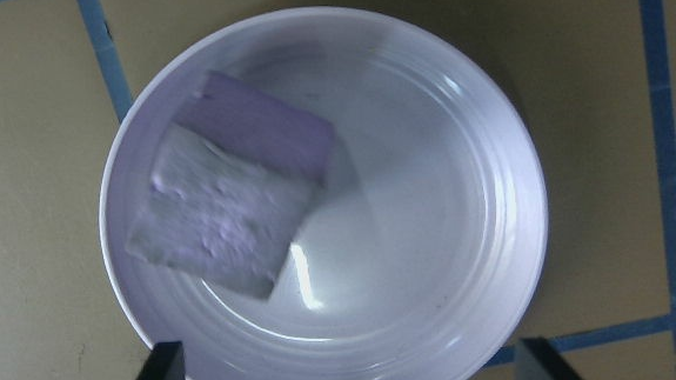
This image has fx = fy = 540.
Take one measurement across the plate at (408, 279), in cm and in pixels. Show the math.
True size ≈ 19.7 cm
Edges: (100, 215), (546, 215)
Size in the image = 546 - 100 = 446 px
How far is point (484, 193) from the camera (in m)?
0.254
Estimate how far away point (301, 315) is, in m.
0.278
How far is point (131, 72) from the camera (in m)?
0.253
